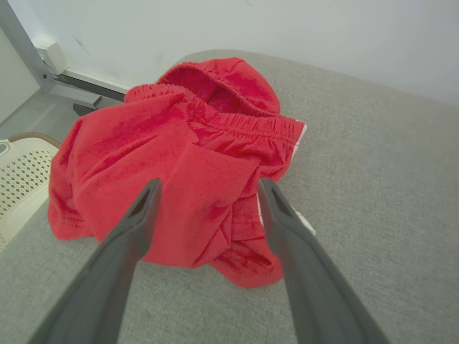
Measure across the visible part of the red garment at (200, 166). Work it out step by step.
Actual span: about 17.6 cm
Endpoints: (61, 146), (279, 178)
Span in the image = sqrt((279 - 61)^2 + (178 - 146)^2) = 220 px
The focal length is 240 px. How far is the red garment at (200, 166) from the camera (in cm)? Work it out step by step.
Depth = focal length * actual span / span in the image = 240 * 17.6 / 220 = 19.2 cm
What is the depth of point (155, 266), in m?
0.165
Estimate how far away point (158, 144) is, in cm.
17.3
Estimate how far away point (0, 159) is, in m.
0.525
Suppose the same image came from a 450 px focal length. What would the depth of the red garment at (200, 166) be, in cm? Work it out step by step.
Depth = focal length * actual span / span in the image = 450 * 17.6 / 220 = 36.0 cm
